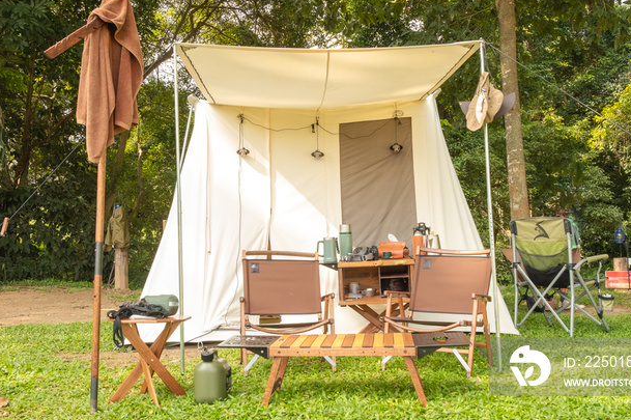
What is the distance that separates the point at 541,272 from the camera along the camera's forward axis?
4.22 meters

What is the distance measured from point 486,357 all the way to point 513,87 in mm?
2927

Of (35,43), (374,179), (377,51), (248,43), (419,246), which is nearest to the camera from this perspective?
(377,51)

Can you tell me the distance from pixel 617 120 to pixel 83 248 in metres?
9.35

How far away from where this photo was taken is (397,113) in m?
4.75

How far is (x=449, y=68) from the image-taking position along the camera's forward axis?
3723mm

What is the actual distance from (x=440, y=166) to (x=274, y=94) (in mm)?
1528

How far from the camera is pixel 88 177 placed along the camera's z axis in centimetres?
1016

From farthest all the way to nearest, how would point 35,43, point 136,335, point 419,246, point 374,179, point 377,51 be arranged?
point 35,43 → point 374,179 → point 419,246 → point 377,51 → point 136,335

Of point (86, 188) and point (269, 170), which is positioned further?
point (86, 188)

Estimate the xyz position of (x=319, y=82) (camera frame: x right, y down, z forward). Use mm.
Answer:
(31, -921, 3889)

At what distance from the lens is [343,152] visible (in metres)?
4.83

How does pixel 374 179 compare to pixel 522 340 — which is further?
pixel 374 179

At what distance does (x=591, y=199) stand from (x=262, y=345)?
9.66m

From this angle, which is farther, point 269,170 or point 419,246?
point 269,170

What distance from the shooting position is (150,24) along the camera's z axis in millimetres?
9151

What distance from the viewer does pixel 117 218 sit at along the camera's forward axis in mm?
8331

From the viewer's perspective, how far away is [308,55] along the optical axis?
337 centimetres

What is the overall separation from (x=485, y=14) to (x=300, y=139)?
3.12 m

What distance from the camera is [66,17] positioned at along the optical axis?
8443 millimetres

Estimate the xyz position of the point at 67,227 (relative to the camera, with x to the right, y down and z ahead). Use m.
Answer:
(-4.33, 0.31, 9.48)

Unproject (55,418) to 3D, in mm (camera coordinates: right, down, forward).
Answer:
(-1179, 945, 2450)

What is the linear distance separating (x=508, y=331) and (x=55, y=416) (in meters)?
3.15
